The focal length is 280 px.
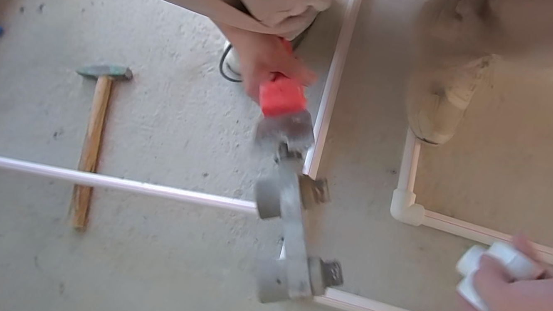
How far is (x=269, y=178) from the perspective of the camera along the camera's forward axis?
51.3cm

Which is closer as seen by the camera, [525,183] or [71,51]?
[525,183]

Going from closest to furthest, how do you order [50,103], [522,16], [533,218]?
[522,16]
[533,218]
[50,103]

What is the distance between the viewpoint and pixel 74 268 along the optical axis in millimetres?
495

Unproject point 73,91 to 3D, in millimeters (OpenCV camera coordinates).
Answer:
(-409, -130, 584)

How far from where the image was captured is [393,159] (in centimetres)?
50.6

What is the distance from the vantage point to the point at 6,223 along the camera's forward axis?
51.6 centimetres

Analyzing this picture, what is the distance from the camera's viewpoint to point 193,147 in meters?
0.54

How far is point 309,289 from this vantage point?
0.22m

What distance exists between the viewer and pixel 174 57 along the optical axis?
59.4cm

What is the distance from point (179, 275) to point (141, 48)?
45.9 centimetres

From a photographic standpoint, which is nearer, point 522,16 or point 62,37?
point 522,16

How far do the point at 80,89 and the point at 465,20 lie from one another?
0.70m

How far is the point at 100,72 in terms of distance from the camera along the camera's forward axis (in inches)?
22.35

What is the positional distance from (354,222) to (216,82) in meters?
0.38

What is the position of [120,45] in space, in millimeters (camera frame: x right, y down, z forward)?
(-327, -232, 602)

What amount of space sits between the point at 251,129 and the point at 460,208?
40.0cm

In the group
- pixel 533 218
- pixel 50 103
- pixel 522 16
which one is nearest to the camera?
pixel 522 16

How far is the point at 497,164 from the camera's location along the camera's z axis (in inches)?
19.53

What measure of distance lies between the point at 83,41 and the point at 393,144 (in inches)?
26.51

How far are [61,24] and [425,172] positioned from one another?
0.81m

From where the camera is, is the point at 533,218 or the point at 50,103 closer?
the point at 533,218

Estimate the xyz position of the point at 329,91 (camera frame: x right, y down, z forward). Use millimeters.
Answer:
(102, -122, 530)
